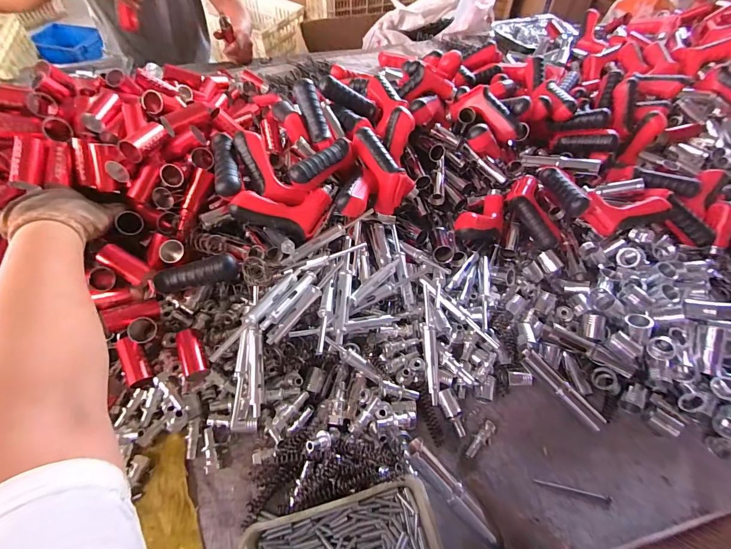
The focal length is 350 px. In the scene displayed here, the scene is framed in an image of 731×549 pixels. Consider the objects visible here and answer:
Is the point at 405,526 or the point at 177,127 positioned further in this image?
the point at 177,127

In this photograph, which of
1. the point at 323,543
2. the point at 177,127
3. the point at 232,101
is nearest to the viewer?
the point at 323,543

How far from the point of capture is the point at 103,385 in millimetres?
317

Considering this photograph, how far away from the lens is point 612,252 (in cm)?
55.0

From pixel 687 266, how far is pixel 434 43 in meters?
0.897

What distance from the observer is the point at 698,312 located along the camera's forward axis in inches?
19.18

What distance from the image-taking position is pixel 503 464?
43.4 centimetres

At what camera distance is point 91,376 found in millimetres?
302

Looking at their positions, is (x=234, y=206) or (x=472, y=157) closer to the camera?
(x=234, y=206)

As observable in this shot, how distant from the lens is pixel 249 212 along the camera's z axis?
0.466 m

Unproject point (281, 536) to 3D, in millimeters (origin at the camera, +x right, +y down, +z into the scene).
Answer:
(-92, 288, 381)

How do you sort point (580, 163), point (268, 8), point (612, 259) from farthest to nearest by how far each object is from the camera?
point (268, 8), point (580, 163), point (612, 259)

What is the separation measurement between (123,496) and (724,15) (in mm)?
1468

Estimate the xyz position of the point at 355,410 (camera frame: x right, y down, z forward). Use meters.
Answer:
(-0.014, 0.177, 0.450)

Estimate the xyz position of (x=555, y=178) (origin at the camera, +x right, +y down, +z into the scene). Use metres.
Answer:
(0.314, -0.159, 0.571)

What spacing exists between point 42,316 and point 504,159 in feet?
2.277

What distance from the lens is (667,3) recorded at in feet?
6.147

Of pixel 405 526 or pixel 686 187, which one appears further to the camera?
pixel 686 187

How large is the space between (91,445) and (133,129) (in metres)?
0.414

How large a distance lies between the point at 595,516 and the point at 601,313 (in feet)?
0.822

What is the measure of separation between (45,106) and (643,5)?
278.6cm

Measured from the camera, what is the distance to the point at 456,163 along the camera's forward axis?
65.7 cm

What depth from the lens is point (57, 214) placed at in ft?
1.233
